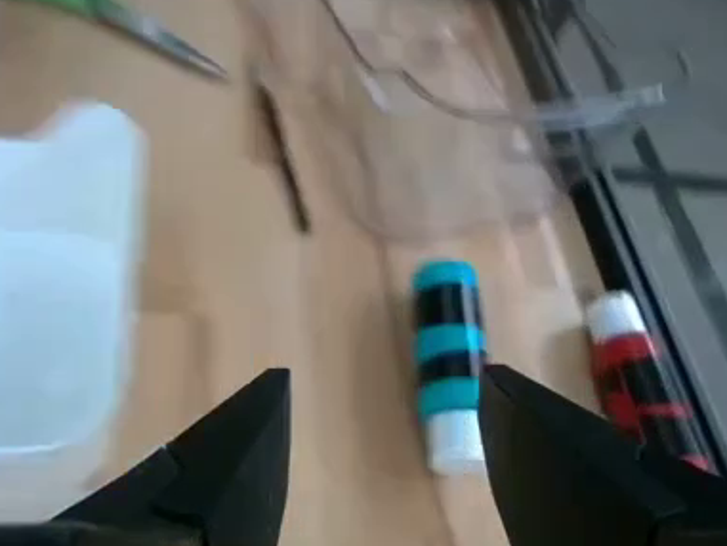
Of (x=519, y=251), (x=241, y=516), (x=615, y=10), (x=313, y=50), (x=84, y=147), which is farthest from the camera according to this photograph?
(x=615, y=10)

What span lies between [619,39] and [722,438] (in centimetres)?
228.1

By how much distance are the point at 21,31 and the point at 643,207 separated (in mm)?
1768

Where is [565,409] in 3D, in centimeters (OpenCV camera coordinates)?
(2.8, 1.9, 8.7)

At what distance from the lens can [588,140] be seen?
31.6 centimetres

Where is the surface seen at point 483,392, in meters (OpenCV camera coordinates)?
(0.020, 0.020, 0.104)

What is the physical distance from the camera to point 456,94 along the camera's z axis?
0.428 m

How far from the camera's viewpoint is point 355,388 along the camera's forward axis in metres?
0.296

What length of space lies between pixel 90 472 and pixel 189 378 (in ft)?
0.185

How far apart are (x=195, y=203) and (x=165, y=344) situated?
83 millimetres

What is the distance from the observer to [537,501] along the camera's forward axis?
83 mm

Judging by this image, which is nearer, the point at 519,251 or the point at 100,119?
the point at 100,119

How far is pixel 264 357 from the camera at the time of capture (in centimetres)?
29.0

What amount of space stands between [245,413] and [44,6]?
0.380 metres

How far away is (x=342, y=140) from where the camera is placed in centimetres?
37.5

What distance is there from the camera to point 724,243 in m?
1.827

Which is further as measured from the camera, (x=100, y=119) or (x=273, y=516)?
(x=100, y=119)

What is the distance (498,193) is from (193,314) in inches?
7.90

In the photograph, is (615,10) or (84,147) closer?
(84,147)

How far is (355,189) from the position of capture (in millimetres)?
357

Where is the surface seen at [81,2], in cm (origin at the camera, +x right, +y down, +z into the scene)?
(-17.0, -16.3, 37.2)

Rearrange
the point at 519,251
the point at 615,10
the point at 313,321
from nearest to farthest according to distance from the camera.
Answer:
the point at 313,321 → the point at 519,251 → the point at 615,10

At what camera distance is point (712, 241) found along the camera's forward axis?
1.817 m
